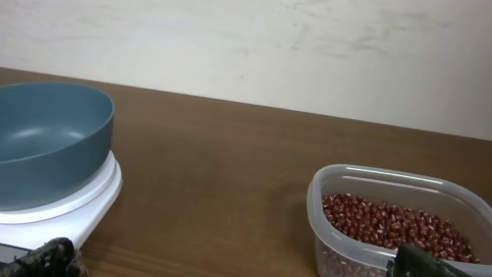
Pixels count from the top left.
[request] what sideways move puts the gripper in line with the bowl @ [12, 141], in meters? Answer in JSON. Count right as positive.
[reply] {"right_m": -0.256}
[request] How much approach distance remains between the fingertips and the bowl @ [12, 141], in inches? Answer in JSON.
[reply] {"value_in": 10.3}
